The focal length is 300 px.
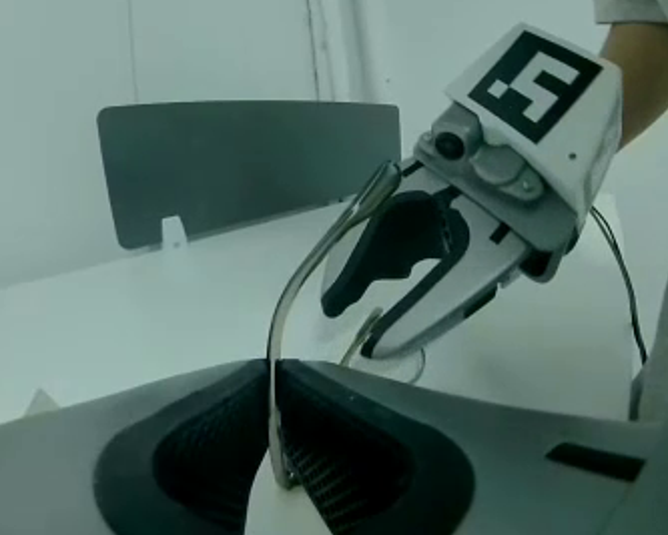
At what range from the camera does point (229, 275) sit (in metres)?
0.382

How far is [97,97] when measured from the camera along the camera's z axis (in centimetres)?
39.9

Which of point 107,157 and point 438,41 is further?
point 438,41

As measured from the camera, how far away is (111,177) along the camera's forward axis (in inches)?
14.81

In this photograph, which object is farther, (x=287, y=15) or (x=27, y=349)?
(x=287, y=15)

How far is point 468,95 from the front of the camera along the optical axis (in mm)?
151

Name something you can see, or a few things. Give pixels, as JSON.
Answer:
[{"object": "glasses", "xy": [279, 313]}]

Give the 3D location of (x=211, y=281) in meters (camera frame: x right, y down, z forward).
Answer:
(-0.153, 0.021, 0.366)

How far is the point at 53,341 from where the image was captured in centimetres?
22.8

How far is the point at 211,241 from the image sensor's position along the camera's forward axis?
51.6cm

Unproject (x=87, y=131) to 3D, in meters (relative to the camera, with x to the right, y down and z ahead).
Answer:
(-0.450, -0.242, 0.406)

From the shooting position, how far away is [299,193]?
659mm

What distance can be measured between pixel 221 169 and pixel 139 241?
0.652 feet

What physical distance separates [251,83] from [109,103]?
0.345 metres

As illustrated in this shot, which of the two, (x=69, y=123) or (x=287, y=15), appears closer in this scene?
(x=69, y=123)

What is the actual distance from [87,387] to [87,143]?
477 mm

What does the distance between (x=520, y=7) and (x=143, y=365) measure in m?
1.257

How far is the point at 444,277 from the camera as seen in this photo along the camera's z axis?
0.161 metres
